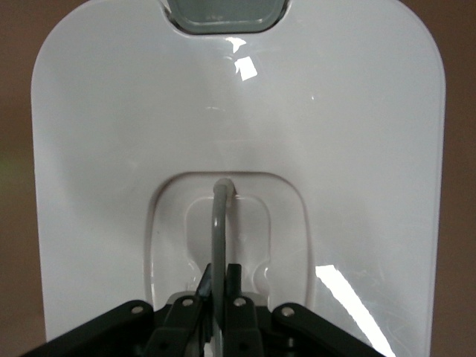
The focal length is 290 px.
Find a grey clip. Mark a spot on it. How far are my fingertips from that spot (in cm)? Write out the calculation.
Where the fingertips would meet: pixel (222, 290), depth ≈ 16.4 cm
Grey clip: pixel (223, 15), depth ≈ 14.8 cm
Ahead = object depth - fingertip depth = 14.8 - 16.4 = -1.6 cm
Right of the fingertips ≈ 0.2 cm
Down from the fingertips ≈ -14.8 cm
Distance = √(ahead² + right² + down²) = √((-1.6)² + 0.2² + (-14.8)²) = 14.9 cm
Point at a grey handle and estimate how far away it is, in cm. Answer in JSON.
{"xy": [218, 223], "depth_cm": 14.8}
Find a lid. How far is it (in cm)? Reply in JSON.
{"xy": [223, 111], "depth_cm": 15.6}
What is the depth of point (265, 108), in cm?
15.4
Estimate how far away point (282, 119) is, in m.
0.154
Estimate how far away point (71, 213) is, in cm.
16.8
